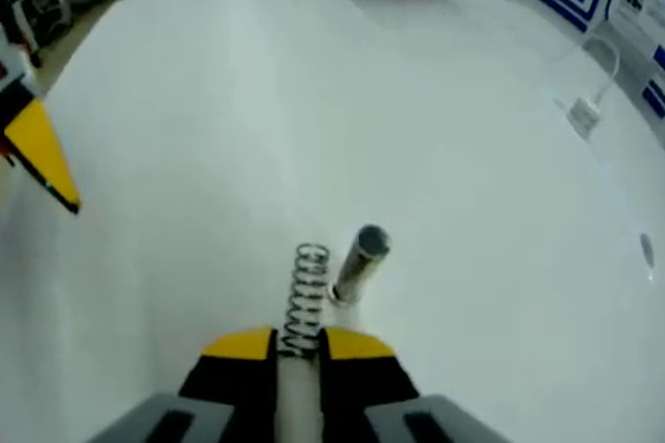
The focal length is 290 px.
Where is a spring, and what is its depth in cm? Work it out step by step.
Location: (299, 340)
Edge pixels: (289, 298), (322, 304)
Size in the image = √((322 - 289)² + (304 - 298)²) = 34 px
True size ≈ 1.5 cm
Distance = focal length · true size / size in the image = 290 · 1.5 / 34 = 12.8 cm
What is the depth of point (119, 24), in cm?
32.2
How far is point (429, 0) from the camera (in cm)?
38.9
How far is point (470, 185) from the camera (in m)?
0.169
